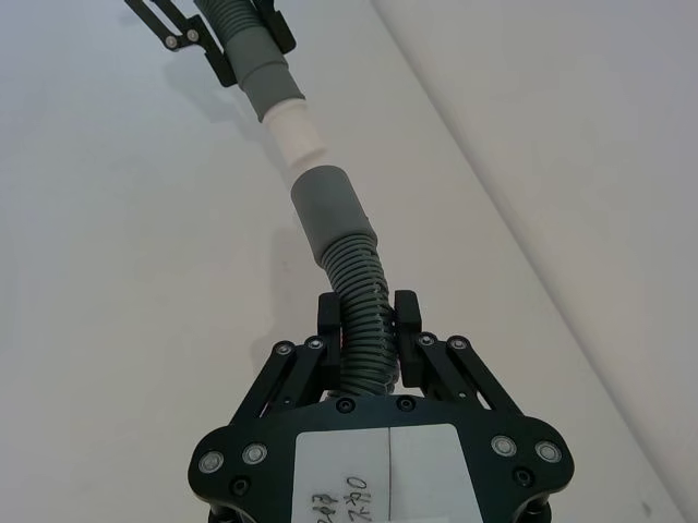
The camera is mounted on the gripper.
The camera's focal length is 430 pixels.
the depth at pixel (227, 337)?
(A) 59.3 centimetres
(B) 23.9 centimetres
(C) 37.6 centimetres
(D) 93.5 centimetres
B

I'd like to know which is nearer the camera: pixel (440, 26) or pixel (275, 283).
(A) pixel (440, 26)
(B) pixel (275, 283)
B

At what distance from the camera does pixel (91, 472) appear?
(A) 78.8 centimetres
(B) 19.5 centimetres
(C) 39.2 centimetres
B

